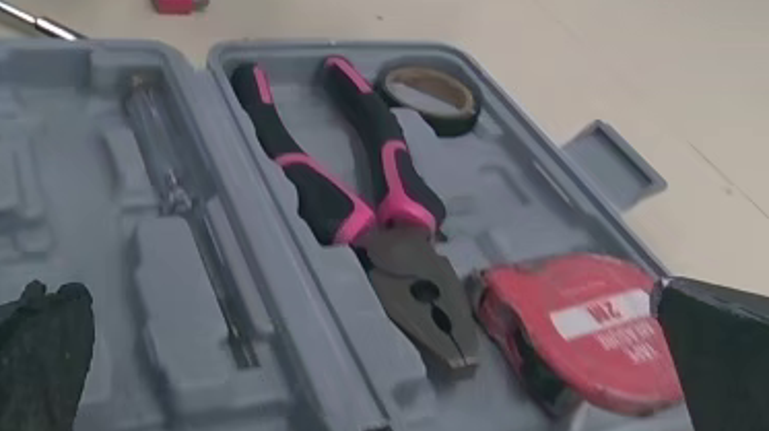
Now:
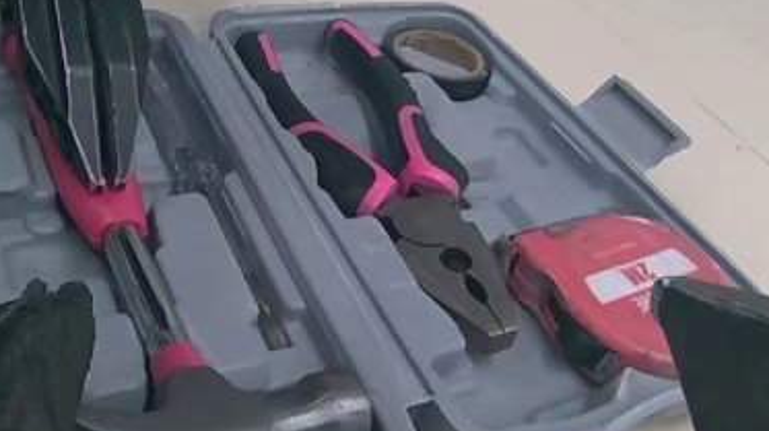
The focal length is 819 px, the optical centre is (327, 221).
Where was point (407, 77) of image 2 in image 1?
[394, 112]
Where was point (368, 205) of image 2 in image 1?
[344, 235]
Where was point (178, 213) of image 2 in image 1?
[159, 235]
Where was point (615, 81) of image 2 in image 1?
[597, 125]
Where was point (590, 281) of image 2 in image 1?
[555, 317]
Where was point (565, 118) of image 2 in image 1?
[548, 158]
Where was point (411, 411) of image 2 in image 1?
out of view
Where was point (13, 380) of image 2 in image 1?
on the gripper
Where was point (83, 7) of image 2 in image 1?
moved
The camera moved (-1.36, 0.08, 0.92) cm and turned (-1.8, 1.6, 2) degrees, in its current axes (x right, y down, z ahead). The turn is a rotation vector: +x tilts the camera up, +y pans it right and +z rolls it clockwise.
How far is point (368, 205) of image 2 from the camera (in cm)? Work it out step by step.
Match in image 1: (344, 235)
Lens distortion: small
Corrected for the turn = (344, 235) rotated by (1.8, -1.6, -2) degrees = (321, 209)
Shift in x = 321 − 368 = -47 px
Pixels from centre = 321 − 327 = -6 px
Depth = (focal length × move right − pixels from centre × move ahead) / shift = (819 × (-1.36) − (-6) × 0.92) / (-47) = (-1113.84 − (-5.52)) / (-47) = -1108.32 / (-47) = 23.6 cm
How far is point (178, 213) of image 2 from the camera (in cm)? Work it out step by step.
Match in image 1: (159, 235)
Lens distortion: small
Corrected for the turn = (159, 235) rotated by (1.8, -1.6, -2) degrees = (135, 216)
Shift in x = 135 − 178 = -43 px
Pixels from centre = 135 − 327 = -192 px
Depth = (focal length × move right − pixels from centre × move ahead) / shift = (819 × (-1.36) − (-192) × 0.92) / (-43) = (-1113.84 − (-176.64)) / (-43) = -937.2 / (-43) = 21.8 cm
